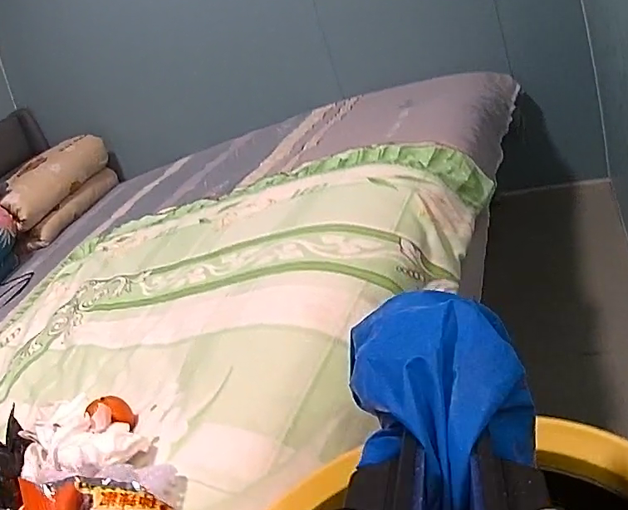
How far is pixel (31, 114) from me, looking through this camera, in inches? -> 95.4 in, roughly.
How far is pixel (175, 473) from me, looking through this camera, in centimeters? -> Approximately 36.0 cm.
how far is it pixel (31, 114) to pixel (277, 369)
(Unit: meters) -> Roughly 2.679 m.
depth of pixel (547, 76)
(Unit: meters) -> I'd estimate 1.457 m.
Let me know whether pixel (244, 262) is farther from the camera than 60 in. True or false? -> False
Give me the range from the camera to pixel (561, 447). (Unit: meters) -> Around 0.227 m.
